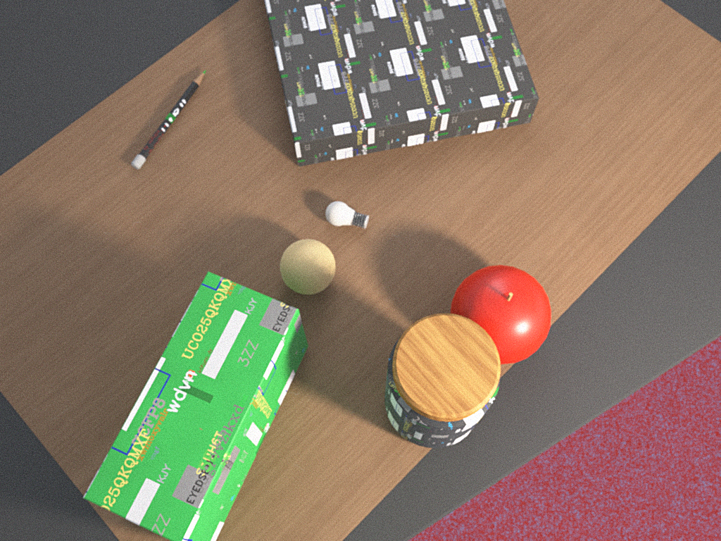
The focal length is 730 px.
**Question:** the depth at the pencil at (167, 122)?
**Answer:** The camera is 0.631 meters from the pencil at (167, 122).

**Question:** Report the depth value at the jar at (441, 380).
**Answer:** About 0.440 meters from the camera.

**Question:** Work out how far the bulb at (345, 215) is from the camera's viewpoint.
**Answer:** I'd say 0.586 meters.

